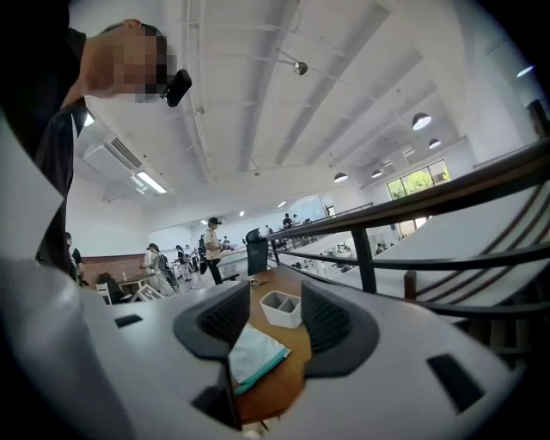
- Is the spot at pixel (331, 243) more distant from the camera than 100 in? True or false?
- true
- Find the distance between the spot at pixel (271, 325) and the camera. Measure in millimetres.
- 379 mm
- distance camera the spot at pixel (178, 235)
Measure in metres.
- 4.492 m
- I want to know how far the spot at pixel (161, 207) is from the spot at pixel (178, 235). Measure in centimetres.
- 134.7 cm
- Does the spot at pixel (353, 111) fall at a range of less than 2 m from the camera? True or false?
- false
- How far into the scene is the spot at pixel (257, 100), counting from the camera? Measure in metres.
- 2.107 m
